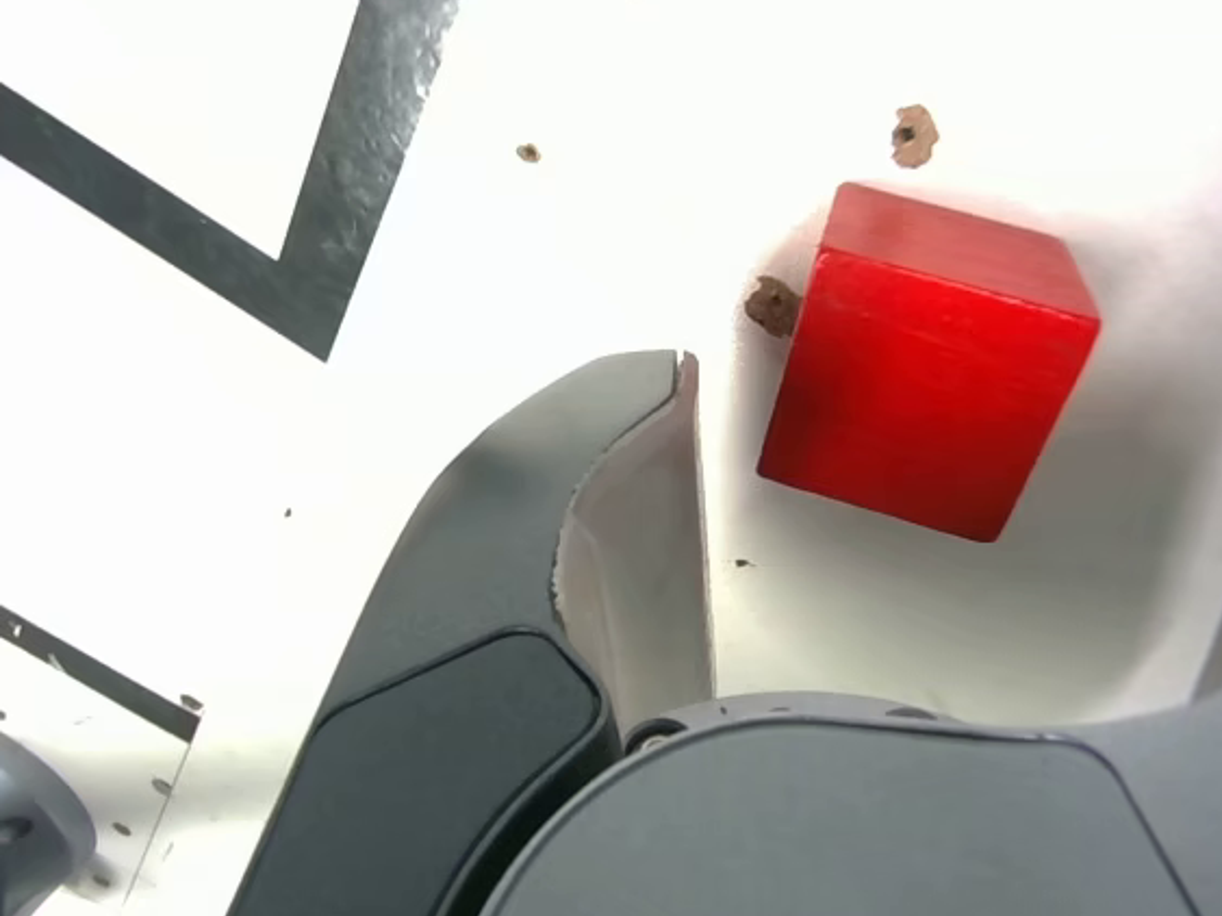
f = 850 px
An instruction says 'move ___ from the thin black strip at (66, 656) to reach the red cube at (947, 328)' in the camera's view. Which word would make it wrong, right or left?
Left.

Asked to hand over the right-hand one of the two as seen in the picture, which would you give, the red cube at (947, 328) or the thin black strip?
The red cube.

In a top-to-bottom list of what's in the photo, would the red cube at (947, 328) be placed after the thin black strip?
No.

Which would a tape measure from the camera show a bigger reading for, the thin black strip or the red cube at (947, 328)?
The thin black strip.

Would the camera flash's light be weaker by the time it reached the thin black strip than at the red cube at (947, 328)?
Yes.

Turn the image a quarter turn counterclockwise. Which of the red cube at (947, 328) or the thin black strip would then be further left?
The red cube.

